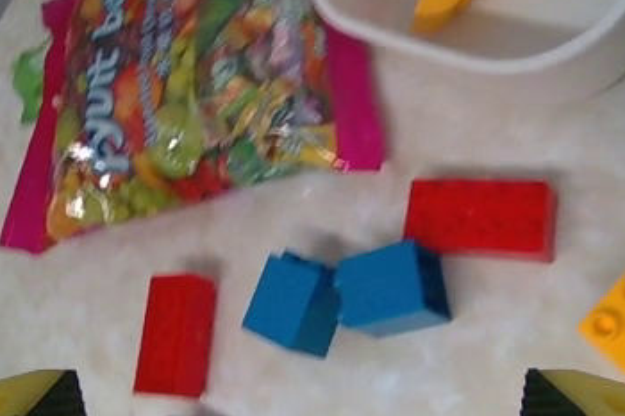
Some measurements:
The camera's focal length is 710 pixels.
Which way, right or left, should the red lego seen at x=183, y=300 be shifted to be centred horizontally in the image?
right

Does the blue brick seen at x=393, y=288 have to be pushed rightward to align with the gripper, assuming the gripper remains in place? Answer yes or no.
no

